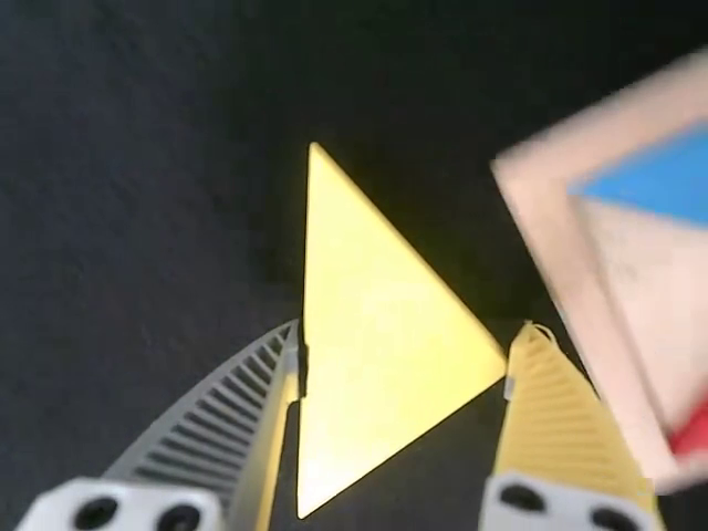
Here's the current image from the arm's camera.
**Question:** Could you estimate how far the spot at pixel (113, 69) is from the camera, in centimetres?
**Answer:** 9.3 centimetres

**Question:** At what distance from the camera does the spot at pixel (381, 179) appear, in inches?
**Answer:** 4.1 inches

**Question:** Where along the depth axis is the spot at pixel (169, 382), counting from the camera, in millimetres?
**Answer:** 132 millimetres

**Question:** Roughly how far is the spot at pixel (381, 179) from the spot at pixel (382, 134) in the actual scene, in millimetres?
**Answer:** 10 millimetres

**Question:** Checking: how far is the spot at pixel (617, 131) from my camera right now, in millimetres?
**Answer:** 100 millimetres

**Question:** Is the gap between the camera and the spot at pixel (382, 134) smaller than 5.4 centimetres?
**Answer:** No

